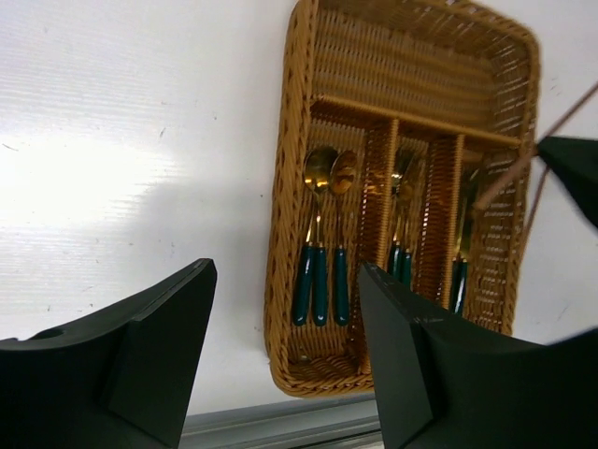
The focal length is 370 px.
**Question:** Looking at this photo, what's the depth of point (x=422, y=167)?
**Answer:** 42.6 centimeters.

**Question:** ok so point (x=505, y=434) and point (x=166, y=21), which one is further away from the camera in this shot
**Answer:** Point (x=166, y=21).

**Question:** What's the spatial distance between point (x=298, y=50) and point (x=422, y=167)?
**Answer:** 20.1 centimeters.

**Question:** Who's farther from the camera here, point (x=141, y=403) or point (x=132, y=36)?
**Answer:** Point (x=132, y=36).

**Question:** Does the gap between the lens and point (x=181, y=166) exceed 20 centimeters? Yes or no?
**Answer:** Yes.

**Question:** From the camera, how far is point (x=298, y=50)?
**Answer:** 31.1 centimeters.

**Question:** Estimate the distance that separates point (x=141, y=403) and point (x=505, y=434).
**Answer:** 7.5 centimeters.

